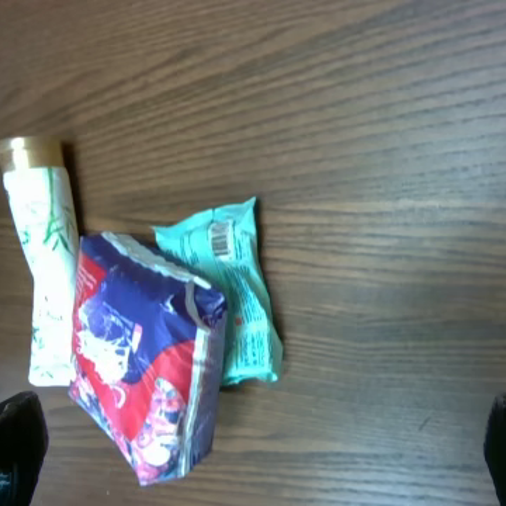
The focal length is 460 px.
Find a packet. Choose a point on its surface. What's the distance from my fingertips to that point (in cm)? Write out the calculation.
Where the fingertips would meet: pixel (262, 418), depth ~ 9.5 cm
Packet: pixel (208, 241), depth ~ 31.0 cm
Forward = object depth - fingertip depth = 31.0 - 9.5 = 21.5 cm
Right of the fingertips ~ -3.7 cm
Down from the fingertips ~ -4.1 cm
Distance = sqrt(forward**2 + right**2 + down**2) = sqrt(21.5**2 + (-3.7)**2 + (-4.1)**2) = 22.2 cm
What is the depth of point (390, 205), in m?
0.287
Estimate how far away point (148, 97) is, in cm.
35.4
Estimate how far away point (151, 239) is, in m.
0.362
